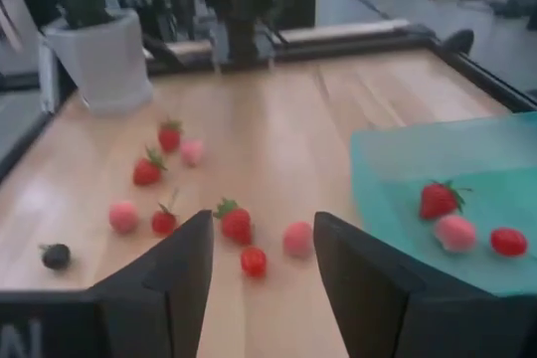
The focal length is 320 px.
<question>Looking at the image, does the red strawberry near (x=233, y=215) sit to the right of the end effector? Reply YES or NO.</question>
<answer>NO</answer>
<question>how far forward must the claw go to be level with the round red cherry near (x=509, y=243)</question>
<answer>The round red cherry near (x=509, y=243): 14.1 cm.</answer>
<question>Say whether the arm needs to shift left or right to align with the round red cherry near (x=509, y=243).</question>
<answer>right</answer>
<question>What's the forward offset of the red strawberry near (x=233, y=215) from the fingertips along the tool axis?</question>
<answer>About 18.8 cm.</answer>
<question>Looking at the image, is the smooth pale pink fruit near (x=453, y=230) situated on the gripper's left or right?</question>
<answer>I'm going with right.</answer>
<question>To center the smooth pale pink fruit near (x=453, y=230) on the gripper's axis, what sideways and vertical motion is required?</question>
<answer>You'd move 18.1 cm to the right and 8.6 cm down.</answer>
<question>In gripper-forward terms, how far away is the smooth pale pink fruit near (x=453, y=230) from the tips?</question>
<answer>15.2 cm in the pointing direction.</answer>
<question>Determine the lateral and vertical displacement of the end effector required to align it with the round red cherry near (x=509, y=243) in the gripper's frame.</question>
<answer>In the end effector's frame, pointing the fingers straight at the round red cherry near (x=509, y=243) calls for a shift of 22.4 cm to the right and 9.2 cm down.</answer>
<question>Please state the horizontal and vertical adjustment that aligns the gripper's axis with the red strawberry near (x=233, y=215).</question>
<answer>In the gripper frame, pointing the fingers straight at the red strawberry near (x=233, y=215) calls for a shift of 1.4 cm to the left and 8.9 cm down.</answer>
